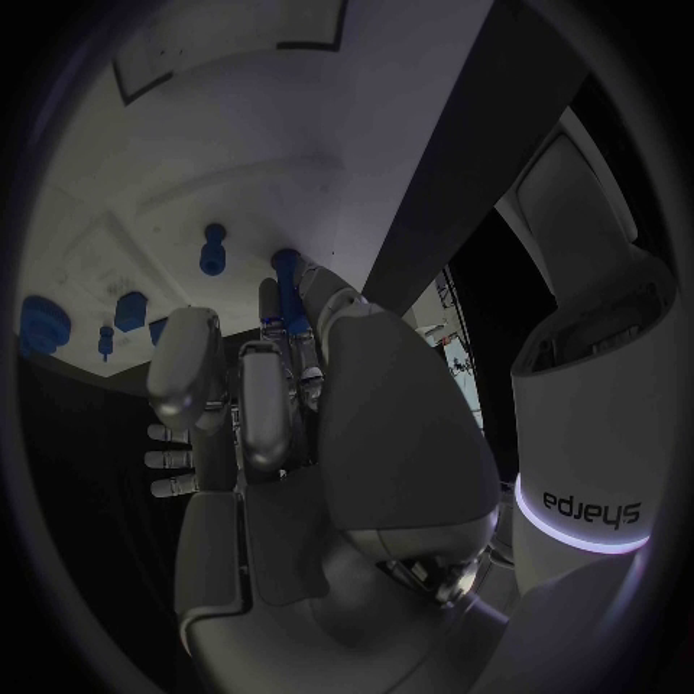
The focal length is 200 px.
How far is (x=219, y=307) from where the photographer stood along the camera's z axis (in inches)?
6.02

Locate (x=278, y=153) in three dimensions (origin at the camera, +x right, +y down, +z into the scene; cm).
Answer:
(-2.9, -7.0, 6.9)

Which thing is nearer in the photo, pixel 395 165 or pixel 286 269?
pixel 395 165

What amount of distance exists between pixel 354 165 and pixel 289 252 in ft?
0.20

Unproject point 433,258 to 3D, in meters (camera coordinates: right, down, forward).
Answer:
(0.107, -0.084, 0.206)

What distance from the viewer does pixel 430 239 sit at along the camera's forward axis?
6.77 inches

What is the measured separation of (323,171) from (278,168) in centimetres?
2.3

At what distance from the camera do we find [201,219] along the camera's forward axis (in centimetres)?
7.8

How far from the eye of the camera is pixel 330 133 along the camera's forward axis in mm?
70

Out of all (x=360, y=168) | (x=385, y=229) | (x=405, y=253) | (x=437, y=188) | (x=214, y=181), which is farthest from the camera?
(x=405, y=253)

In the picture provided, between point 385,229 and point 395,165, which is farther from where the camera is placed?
point 385,229

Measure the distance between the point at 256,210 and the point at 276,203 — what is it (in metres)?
0.01

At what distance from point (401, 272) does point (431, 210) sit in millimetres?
83

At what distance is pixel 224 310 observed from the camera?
16.0 centimetres

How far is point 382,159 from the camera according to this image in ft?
0.29

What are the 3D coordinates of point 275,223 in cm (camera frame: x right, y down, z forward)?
(-3.9, -5.7, 10.1)

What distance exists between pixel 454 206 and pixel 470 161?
41mm

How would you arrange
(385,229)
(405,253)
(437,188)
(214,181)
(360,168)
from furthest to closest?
(405,253), (385,229), (437,188), (360,168), (214,181)

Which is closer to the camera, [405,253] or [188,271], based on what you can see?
[188,271]

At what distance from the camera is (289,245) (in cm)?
12.1

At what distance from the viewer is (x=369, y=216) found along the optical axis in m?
0.13

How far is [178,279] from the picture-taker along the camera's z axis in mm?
105

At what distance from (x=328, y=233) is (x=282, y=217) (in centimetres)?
3.5
